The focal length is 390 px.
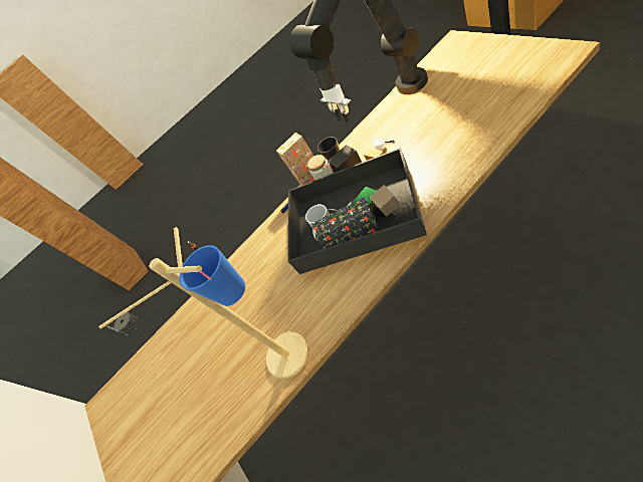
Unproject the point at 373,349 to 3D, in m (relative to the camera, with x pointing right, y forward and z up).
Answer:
(0.242, 1.838, -0.510)

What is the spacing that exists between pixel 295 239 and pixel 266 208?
5.090 ft

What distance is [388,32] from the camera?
51.25 inches

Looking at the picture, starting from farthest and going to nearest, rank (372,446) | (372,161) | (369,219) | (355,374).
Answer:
(355,374)
(372,446)
(372,161)
(369,219)

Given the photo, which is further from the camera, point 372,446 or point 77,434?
point 372,446

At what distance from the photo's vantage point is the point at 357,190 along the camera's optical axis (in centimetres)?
130.6

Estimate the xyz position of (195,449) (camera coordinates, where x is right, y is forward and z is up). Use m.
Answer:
(-0.332, 1.035, -0.549)

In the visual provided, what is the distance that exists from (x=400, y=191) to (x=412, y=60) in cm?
52.4

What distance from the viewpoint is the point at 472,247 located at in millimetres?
1909

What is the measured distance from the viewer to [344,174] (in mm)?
1292

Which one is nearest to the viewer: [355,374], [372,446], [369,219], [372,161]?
[369,219]

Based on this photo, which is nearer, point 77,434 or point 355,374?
point 77,434

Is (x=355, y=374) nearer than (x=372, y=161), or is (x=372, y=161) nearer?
(x=372, y=161)

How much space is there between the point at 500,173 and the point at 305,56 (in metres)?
1.366

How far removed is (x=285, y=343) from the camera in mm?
1078

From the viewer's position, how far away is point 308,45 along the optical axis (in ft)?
3.634

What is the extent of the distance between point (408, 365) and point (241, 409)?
0.914m

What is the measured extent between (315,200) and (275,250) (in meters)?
0.225

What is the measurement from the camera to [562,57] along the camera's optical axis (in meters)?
1.243

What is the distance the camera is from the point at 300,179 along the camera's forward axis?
1.395 meters

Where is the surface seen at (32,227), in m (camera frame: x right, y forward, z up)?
(-1.737, 2.362, 0.082)

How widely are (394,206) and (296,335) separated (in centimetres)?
45.1

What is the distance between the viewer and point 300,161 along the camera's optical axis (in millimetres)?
1357
